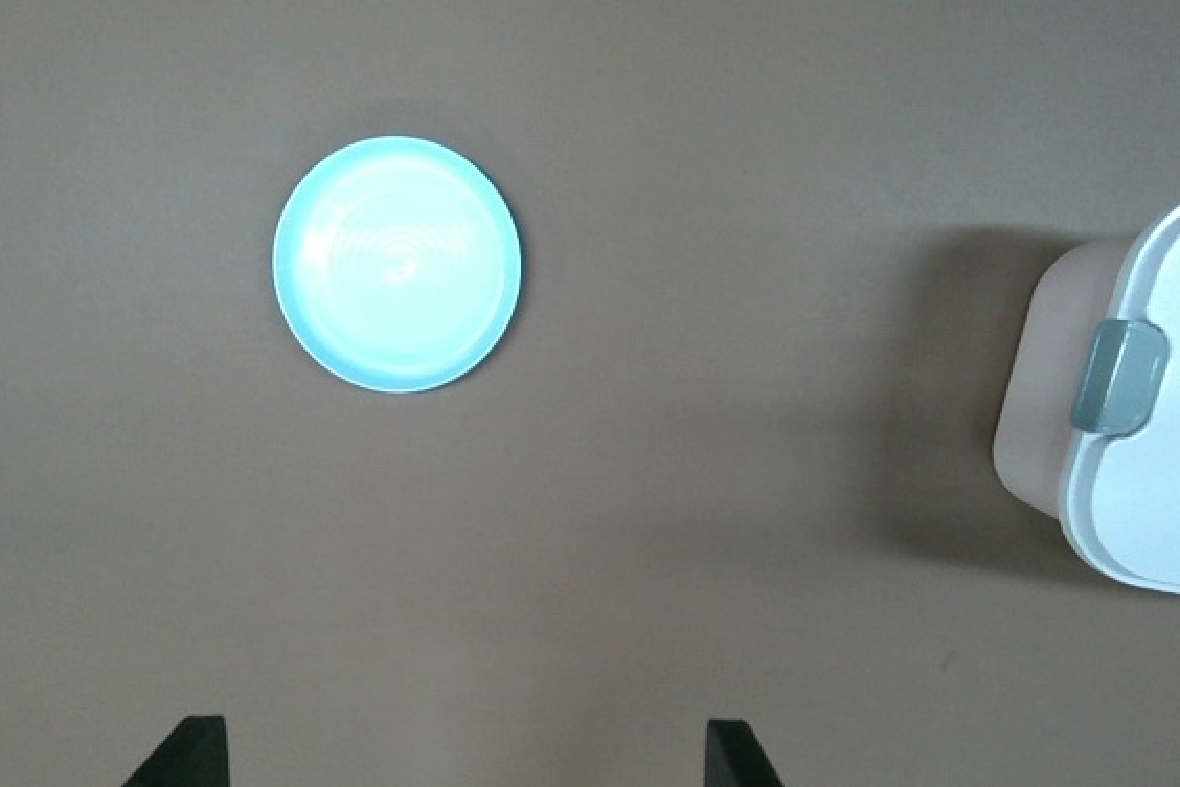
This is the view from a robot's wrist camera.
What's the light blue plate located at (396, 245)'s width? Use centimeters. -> I'd estimate 18.2 cm.
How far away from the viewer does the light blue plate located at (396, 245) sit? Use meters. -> I'd estimate 0.601 m.
